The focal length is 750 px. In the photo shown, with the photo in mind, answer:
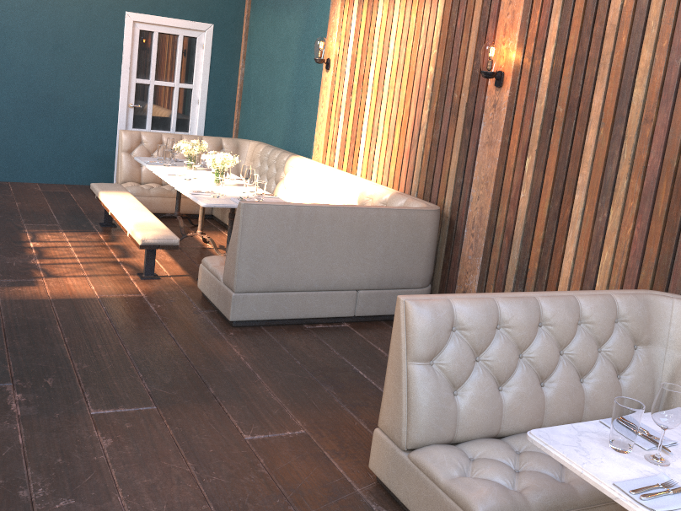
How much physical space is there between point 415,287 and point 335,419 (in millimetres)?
1910

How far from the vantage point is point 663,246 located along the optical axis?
4047 millimetres

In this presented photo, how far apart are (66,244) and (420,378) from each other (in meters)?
4.46

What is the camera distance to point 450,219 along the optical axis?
5.72 meters

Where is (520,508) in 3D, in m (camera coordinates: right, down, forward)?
(0.65, 0.91, 2.76)

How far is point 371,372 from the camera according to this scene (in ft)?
15.0

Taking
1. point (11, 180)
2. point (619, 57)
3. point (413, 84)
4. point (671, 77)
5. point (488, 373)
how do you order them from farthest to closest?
point (11, 180)
point (413, 84)
point (619, 57)
point (671, 77)
point (488, 373)

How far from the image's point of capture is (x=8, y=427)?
3.38 m

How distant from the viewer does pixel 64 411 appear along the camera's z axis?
11.8ft

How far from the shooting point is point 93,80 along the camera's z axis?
9.11 m

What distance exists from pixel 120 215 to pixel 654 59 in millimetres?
4188

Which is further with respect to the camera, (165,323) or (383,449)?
(165,323)

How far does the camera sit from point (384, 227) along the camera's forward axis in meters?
5.34

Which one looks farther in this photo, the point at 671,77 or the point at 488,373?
the point at 671,77

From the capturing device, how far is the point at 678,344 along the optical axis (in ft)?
12.1

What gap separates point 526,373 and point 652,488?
1139 mm

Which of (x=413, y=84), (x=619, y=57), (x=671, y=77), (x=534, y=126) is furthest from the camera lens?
(x=413, y=84)

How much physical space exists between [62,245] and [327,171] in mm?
2511

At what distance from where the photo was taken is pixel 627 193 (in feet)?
14.0

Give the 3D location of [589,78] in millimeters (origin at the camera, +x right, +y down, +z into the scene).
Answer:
(1501, -1066, 4485)

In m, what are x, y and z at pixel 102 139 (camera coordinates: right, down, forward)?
(-3.03, -1.47, 9.34)

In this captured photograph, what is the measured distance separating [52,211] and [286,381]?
454 centimetres
